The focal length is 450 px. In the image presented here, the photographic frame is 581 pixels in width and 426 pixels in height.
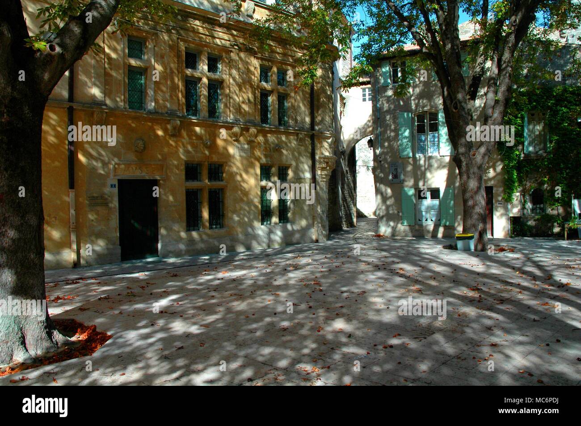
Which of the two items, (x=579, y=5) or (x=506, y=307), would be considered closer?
(x=506, y=307)

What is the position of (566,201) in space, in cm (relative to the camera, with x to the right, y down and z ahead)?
(1225, -53, 1994)

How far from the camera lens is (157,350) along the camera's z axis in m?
5.60

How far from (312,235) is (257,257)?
487 centimetres

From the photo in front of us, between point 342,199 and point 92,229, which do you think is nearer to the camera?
point 92,229

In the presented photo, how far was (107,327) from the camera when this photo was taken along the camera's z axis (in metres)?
6.65

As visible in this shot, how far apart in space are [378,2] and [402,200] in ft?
31.2

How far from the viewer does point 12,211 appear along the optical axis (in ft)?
17.1

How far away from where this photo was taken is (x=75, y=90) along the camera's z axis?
41.5 feet

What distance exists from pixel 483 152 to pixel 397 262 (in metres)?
5.30

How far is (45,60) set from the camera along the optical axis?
211 inches

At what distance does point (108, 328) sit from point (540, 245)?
15.9 metres

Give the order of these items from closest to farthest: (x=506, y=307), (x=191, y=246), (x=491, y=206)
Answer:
(x=506, y=307) → (x=191, y=246) → (x=491, y=206)

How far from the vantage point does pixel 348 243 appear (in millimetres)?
19078

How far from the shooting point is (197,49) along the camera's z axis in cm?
1559

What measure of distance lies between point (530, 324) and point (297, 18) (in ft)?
45.6

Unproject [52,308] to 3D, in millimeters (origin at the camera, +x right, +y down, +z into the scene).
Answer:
(-4177, 1672, 7871)

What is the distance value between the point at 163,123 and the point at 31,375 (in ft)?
35.3

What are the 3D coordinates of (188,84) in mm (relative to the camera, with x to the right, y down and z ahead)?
(-3526, -4452, 15516)

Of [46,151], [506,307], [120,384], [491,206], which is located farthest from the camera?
[491,206]

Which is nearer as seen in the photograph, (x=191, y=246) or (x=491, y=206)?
(x=191, y=246)

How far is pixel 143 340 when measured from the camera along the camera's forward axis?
6027mm

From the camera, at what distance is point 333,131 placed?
64.8 ft
